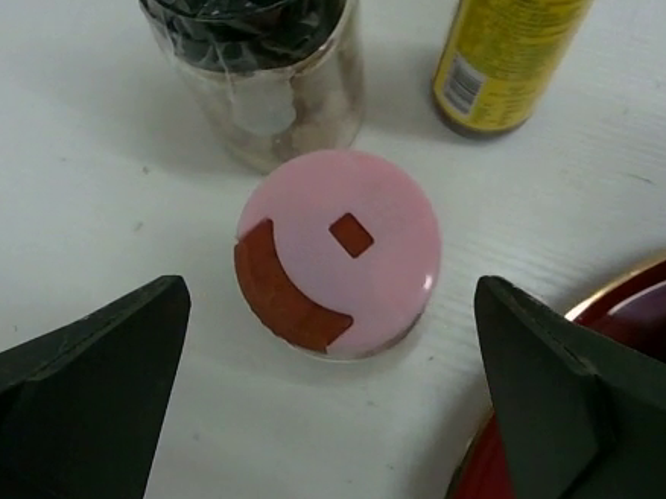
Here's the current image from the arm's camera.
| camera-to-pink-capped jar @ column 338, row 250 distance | 5.2 inches |
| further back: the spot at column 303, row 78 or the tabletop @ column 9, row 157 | The tabletop @ column 9, row 157 |
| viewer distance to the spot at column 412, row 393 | 9.0 inches |
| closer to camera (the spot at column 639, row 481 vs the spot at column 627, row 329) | The spot at column 639, row 481 |
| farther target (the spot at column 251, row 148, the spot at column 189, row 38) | The spot at column 251, row 148 |
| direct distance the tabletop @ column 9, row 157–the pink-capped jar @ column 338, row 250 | 7.5 inches |
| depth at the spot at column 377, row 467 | 8.8 inches |
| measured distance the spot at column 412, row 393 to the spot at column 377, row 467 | 1.2 inches |
